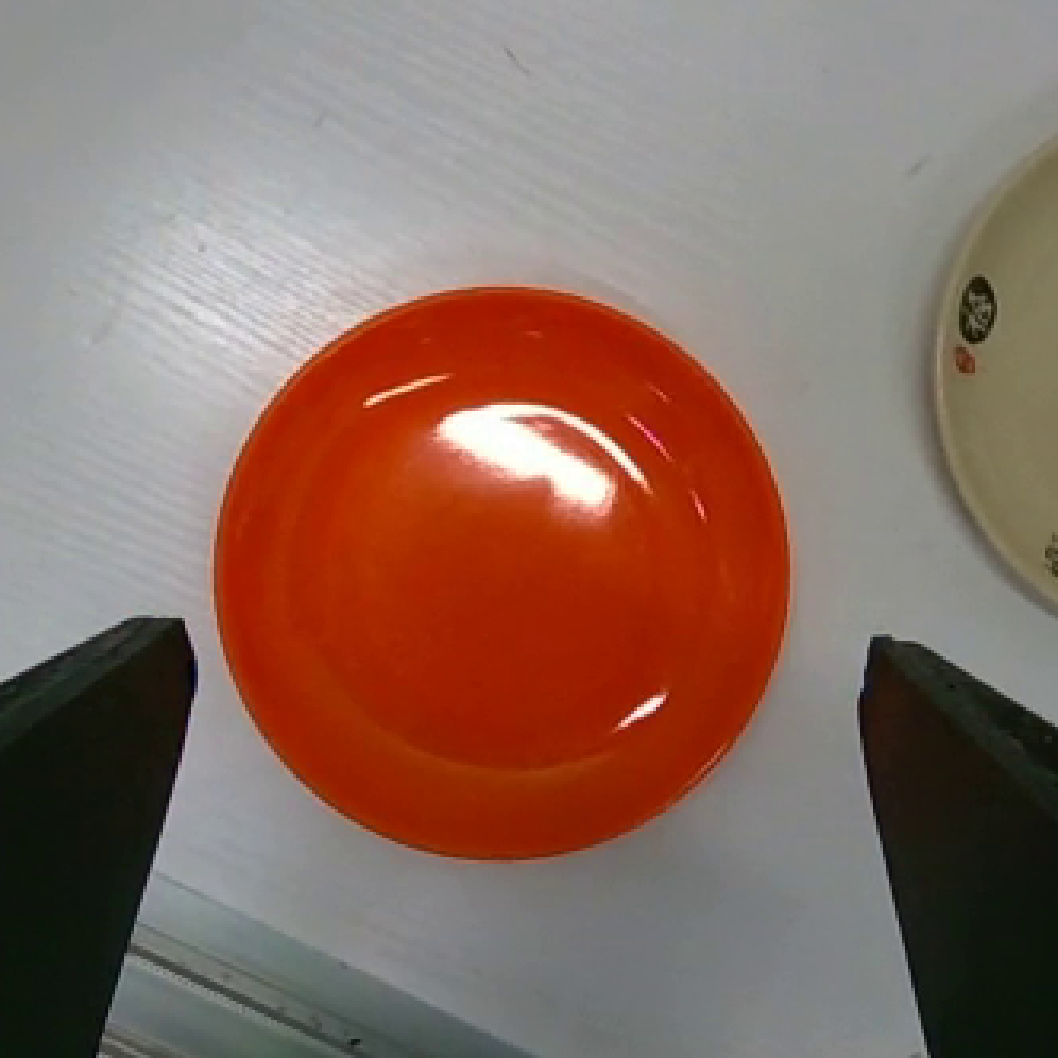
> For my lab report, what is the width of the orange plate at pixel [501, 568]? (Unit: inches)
About 6.0 in.
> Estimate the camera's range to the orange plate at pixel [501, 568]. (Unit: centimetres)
About 33.9 cm.
